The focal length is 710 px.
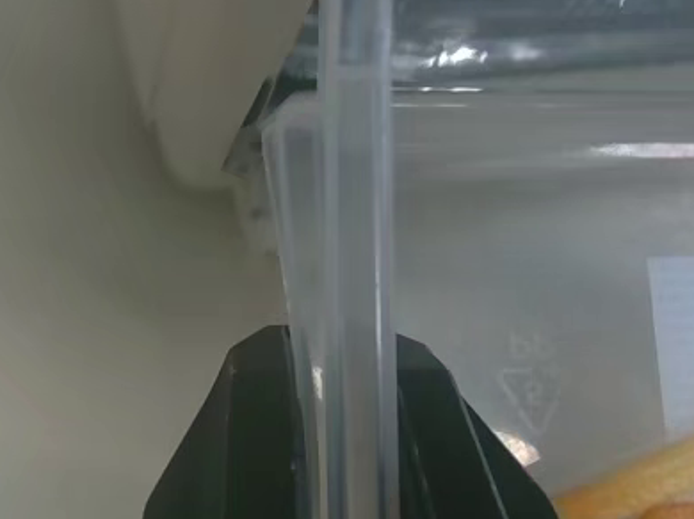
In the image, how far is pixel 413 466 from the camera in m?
0.07

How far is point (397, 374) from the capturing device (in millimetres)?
75

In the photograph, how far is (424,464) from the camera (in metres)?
0.07

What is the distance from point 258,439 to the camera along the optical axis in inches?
2.63

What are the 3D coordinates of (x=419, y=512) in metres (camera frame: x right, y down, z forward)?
(0.006, 0.023, 0.064)

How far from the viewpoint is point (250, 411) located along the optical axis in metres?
0.07

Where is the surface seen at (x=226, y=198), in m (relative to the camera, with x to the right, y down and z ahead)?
(-0.028, -0.014, 0.165)

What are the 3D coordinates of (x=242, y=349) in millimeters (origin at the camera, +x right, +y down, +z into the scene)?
(-12, 10, 79)

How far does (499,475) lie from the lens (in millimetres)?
68

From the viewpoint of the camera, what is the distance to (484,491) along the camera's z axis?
0.07m

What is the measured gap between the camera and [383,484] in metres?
0.07

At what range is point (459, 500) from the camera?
0.210 feet
